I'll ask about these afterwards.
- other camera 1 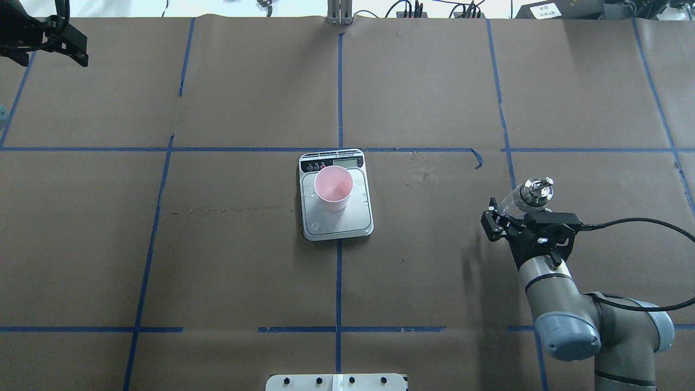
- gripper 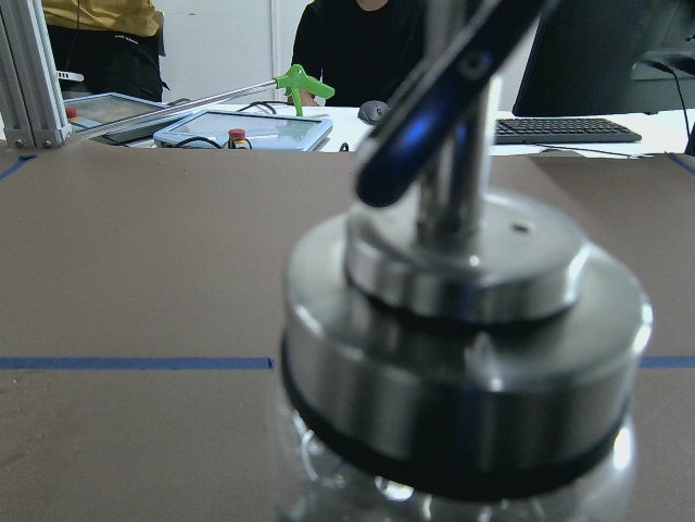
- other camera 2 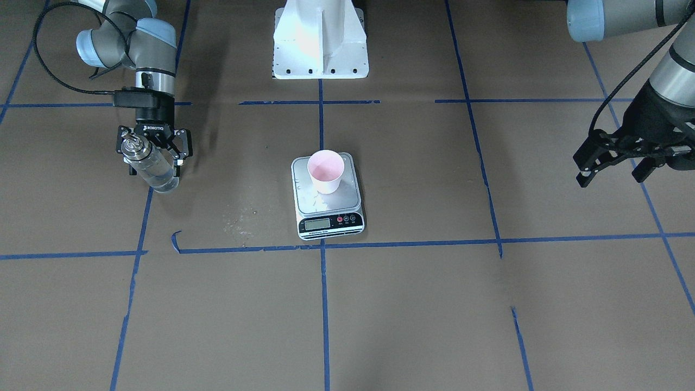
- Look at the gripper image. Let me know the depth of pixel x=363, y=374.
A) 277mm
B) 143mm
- B
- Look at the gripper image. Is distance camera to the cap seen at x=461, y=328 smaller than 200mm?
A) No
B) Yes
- B
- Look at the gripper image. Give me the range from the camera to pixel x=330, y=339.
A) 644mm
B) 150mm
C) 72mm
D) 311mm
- B
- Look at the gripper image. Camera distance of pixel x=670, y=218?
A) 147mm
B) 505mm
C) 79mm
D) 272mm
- B
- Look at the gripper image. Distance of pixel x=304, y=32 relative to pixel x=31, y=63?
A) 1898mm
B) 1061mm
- B
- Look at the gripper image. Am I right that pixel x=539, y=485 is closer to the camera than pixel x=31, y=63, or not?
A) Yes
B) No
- A
